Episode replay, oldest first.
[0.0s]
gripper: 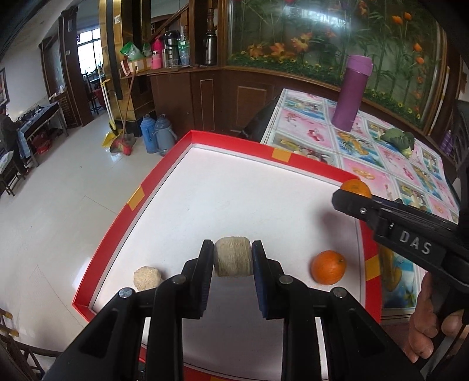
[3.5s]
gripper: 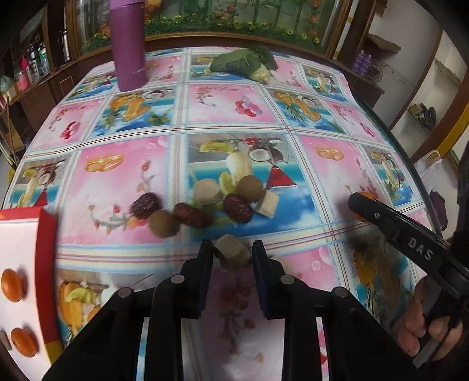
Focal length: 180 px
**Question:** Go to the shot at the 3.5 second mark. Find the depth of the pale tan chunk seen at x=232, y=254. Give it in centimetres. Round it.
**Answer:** 11 centimeters, roughly.

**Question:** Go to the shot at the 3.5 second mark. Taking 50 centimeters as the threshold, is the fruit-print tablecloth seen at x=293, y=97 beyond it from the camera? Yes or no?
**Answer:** No.

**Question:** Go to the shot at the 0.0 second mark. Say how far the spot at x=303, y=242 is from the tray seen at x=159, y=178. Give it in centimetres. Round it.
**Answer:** About 18 centimeters, straight-line.

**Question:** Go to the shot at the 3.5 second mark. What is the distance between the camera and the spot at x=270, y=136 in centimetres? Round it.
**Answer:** That's 22 centimeters.

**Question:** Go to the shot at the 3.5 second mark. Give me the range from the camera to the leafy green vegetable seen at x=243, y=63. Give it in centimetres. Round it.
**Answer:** Around 28 centimeters.

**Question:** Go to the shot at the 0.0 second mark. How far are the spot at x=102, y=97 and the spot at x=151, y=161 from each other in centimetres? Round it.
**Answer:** That's roughly 258 centimeters.

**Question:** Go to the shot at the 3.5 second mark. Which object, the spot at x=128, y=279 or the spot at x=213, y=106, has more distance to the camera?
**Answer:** That's the spot at x=213, y=106.

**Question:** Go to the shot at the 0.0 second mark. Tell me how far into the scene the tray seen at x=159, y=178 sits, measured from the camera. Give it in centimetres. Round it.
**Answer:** Somewhere near 20 centimeters.

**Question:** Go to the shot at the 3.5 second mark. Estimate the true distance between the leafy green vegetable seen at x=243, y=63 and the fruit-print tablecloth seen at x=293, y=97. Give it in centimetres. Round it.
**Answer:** approx 12 centimeters

